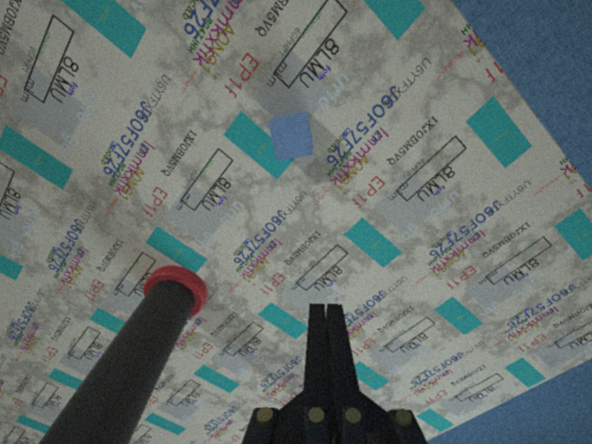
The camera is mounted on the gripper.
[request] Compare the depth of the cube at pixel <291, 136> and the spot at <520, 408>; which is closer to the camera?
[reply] The cube at pixel <291, 136>
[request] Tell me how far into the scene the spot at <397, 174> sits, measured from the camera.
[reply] 39.4 centimeters
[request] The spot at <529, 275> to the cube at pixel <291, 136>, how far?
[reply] 39.9 centimeters
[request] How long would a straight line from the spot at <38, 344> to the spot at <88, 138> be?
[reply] 41.2 centimeters
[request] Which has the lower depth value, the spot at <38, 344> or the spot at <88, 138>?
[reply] The spot at <88, 138>
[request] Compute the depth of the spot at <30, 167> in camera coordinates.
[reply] 42.7 centimeters
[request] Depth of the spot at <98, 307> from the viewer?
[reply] 52.7 centimeters
